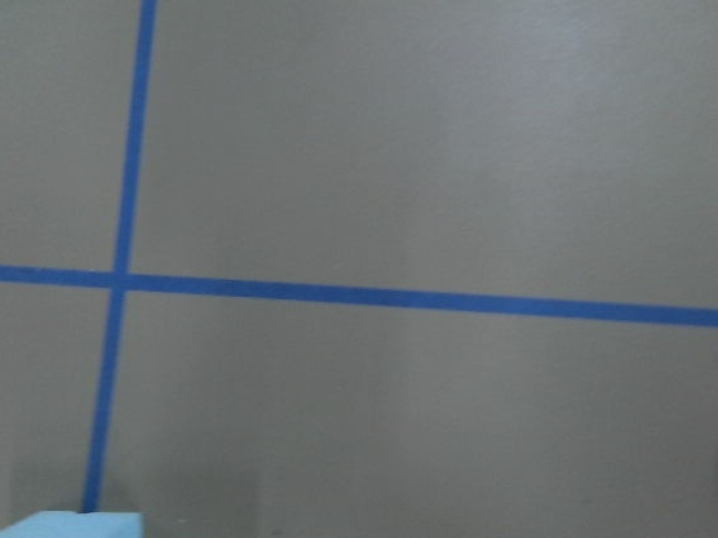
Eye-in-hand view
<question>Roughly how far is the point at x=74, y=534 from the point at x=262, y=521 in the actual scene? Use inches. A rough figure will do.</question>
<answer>roughly 4 in</answer>
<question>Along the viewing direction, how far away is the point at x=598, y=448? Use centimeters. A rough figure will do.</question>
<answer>roughly 32 cm</answer>
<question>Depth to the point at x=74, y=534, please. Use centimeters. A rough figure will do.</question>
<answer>roughly 30 cm</answer>
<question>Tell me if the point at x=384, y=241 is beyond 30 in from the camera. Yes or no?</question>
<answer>no</answer>
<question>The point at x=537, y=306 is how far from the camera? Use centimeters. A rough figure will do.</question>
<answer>roughly 33 cm</answer>
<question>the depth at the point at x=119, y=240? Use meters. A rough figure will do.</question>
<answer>roughly 0.36 m</answer>
